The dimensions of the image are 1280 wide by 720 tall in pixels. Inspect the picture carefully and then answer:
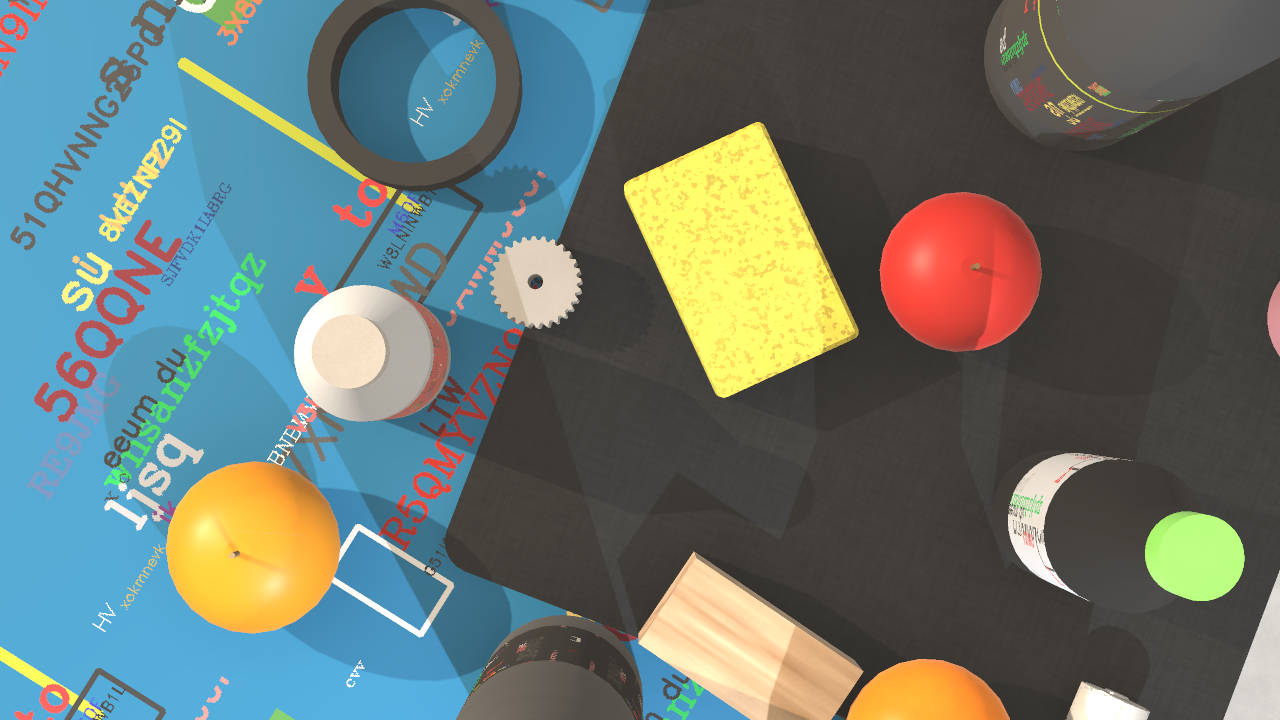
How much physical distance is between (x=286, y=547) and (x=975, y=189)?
1.170 ft

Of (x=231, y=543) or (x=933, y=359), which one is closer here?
(x=231, y=543)

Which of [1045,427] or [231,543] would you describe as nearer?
[231,543]

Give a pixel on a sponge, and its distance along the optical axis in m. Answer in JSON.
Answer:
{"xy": [740, 260], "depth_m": 0.857}

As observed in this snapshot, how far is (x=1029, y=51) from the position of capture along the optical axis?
0.80 m

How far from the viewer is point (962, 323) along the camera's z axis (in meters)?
0.83

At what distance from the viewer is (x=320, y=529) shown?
2.754ft

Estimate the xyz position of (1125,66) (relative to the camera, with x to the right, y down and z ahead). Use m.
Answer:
(0.180, -0.109, 0.706)

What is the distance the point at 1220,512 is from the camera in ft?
2.92

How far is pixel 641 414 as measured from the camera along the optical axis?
0.89 meters

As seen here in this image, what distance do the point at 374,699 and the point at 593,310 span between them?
0.21 metres

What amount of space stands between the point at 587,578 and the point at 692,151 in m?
0.20

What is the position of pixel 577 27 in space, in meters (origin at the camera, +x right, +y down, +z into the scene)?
(-0.029, -0.157, 0.896)

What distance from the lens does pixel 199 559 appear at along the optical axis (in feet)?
2.70

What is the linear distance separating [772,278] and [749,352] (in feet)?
0.12

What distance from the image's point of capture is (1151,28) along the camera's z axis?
0.66m

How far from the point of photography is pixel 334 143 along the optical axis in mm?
871

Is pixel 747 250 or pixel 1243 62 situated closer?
pixel 1243 62
